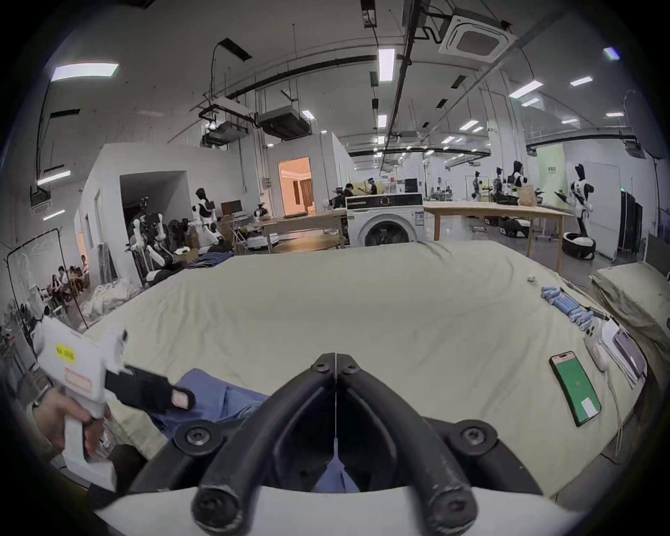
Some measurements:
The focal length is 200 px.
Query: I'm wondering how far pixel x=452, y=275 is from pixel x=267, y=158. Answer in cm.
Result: The direct distance between pixel x=267, y=158 and pixel x=452, y=275 works out to 709.9 centimetres.
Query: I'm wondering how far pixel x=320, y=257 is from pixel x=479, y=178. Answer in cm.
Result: The direct distance between pixel x=479, y=178 and pixel x=320, y=257 works out to 666.0 centimetres.
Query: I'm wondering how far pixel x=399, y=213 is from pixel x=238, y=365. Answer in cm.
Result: The direct distance between pixel x=238, y=365 and pixel x=399, y=213 works out to 137.8 centimetres.
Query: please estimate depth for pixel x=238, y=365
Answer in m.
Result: Pixel x=238, y=365 is at a depth of 0.336 metres.
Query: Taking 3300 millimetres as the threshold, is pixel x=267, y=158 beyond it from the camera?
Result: yes
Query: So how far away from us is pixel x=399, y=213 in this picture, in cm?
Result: From the lens, pixel x=399, y=213 is about 138.5 centimetres away.
